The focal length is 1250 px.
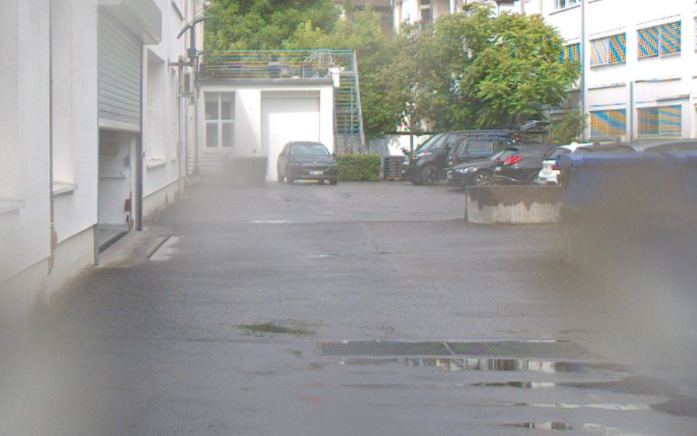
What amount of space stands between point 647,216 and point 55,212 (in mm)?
6069

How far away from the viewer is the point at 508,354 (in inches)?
390

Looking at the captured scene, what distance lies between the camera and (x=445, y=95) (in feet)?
193

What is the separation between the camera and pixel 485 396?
27.3 ft

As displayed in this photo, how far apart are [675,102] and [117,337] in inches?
1659

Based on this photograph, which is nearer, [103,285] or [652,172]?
[103,285]

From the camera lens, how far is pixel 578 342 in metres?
10.5

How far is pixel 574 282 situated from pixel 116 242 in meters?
8.02

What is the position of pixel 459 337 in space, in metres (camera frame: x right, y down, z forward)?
(0.92, 0.95, 10.69)

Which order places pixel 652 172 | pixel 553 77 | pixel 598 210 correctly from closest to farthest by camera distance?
pixel 598 210
pixel 652 172
pixel 553 77

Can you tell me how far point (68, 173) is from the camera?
1366 centimetres

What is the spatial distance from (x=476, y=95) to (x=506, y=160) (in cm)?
2203

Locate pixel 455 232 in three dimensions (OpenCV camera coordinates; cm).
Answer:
(176, 22, 2102)

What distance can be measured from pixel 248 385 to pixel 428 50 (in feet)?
164

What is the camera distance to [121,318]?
11.4 meters

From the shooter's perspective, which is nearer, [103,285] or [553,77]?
[103,285]

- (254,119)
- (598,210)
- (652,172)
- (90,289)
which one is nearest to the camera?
(90,289)

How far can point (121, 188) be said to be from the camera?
72.2 feet

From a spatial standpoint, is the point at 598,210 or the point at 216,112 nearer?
the point at 598,210

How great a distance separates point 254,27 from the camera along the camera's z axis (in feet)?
258

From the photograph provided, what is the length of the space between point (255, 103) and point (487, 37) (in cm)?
1348

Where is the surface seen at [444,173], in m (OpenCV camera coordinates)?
(3.33, -1.50, 44.44)

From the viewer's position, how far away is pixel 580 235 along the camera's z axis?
15043 millimetres
